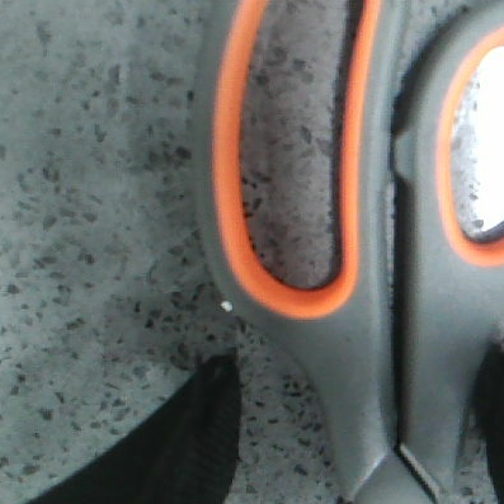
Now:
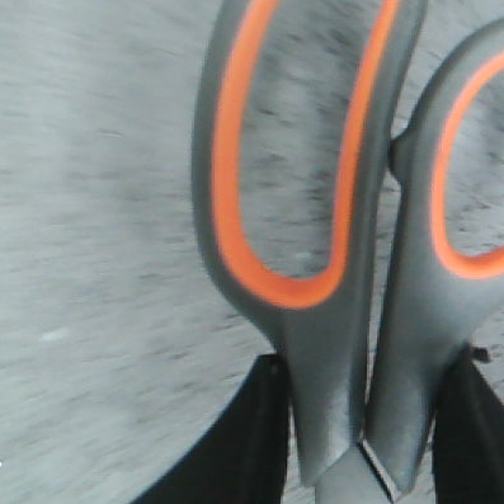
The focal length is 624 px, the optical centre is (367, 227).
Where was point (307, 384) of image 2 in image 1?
moved
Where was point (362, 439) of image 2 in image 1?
moved
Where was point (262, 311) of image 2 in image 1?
moved
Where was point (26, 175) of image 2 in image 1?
out of view
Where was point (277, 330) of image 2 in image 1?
moved
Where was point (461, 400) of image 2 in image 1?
on the gripper
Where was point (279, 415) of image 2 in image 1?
on the gripper
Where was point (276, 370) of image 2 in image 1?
on the gripper
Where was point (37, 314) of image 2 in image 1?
out of view
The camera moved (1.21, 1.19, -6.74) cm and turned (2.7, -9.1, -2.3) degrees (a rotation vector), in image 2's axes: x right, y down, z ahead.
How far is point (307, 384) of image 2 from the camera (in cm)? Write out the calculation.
Match in image 1: it moved, so can't triangulate
Depth ≈ 11.1 cm
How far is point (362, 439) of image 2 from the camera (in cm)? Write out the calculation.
Match in image 1: it moved, so can't triangulate
Depth ≈ 11.5 cm
